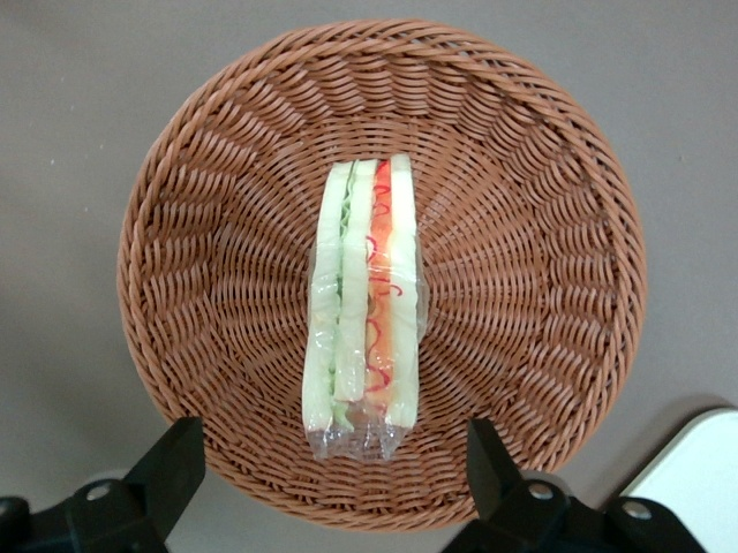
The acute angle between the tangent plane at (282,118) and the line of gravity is 26°.
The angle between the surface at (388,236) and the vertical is 50°.
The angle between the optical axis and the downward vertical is 12°.
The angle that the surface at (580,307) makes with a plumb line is 24°.
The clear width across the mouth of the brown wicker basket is 27 centimeters.
